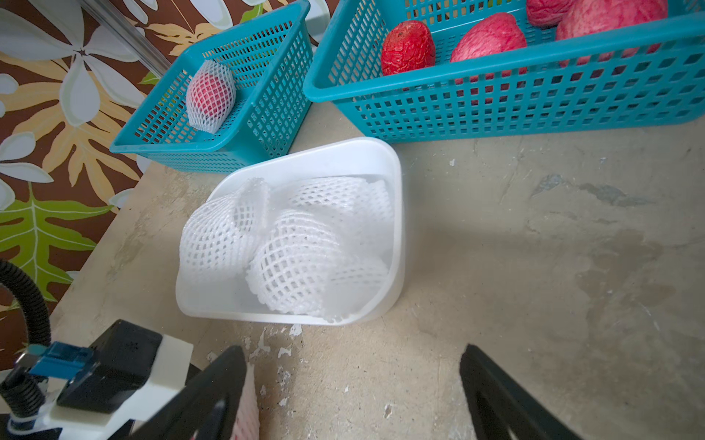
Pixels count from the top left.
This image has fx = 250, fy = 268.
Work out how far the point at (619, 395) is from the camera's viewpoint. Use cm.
I'd estimate 15.1 cm.
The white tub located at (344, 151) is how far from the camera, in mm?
Depth: 255 mm.
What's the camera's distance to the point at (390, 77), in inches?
Its depth is about 7.9 in.
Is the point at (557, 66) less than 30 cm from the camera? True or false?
true
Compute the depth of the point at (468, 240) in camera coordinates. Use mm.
225 mm from the camera.
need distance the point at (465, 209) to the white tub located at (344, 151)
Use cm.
approx 13.1 cm
